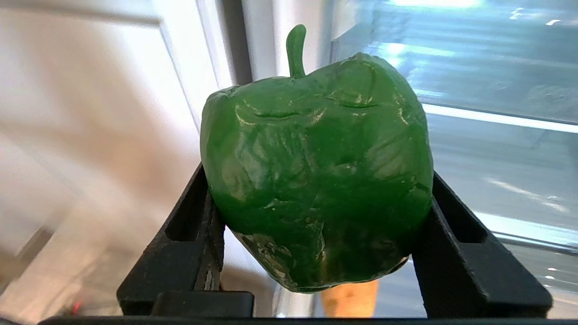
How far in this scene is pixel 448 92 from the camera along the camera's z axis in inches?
14.49

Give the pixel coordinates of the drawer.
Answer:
(496, 158)

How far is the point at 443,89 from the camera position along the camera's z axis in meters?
0.366

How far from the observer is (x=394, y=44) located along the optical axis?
1.073ft

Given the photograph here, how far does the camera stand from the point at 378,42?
0.329 m

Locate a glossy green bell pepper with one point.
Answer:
(315, 171)

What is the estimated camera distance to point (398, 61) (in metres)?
0.345

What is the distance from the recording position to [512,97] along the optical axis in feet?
1.187
